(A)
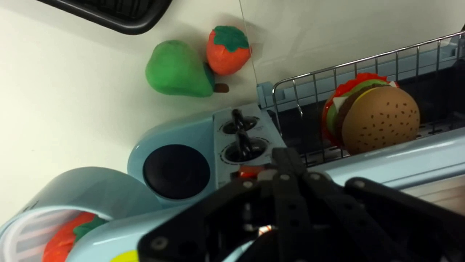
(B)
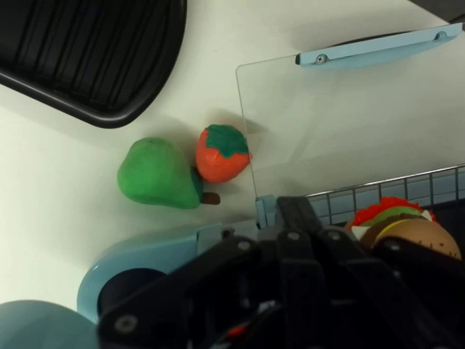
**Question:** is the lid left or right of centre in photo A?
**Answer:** right

